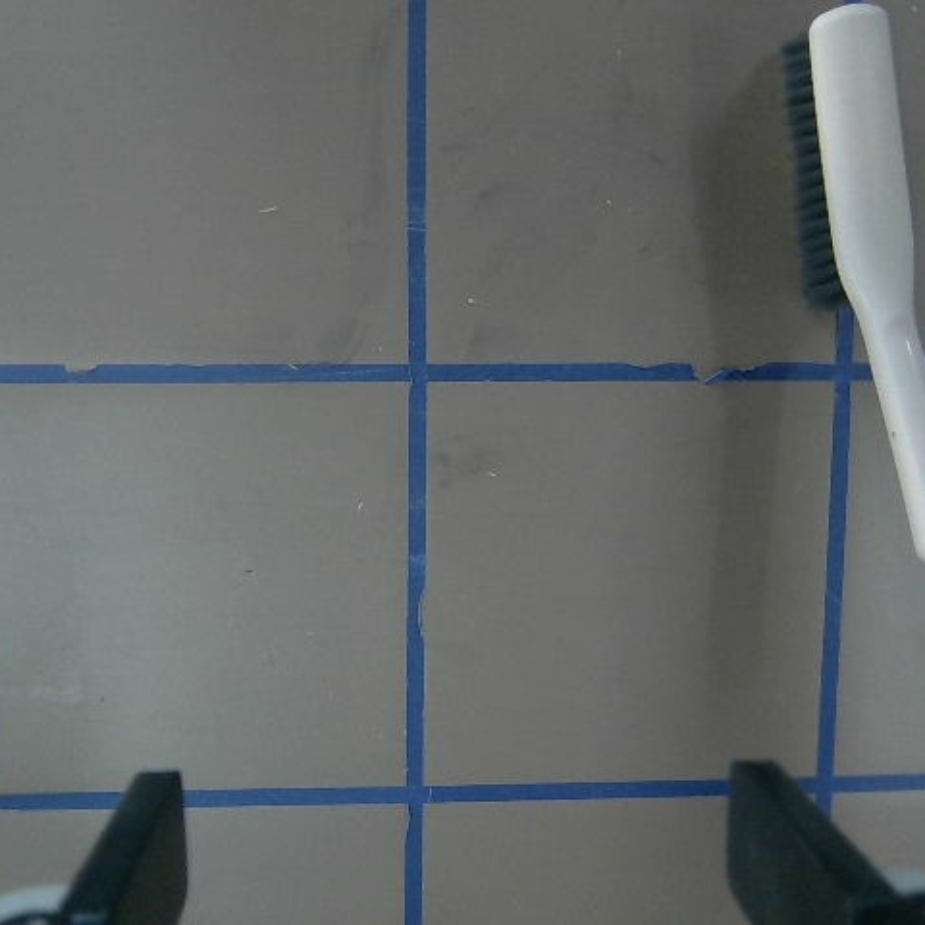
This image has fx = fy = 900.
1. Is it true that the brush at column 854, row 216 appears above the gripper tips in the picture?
yes
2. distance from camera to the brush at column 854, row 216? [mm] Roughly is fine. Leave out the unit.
436
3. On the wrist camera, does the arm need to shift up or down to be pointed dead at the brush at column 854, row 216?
up
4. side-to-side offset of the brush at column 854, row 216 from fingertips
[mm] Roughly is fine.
right by 215
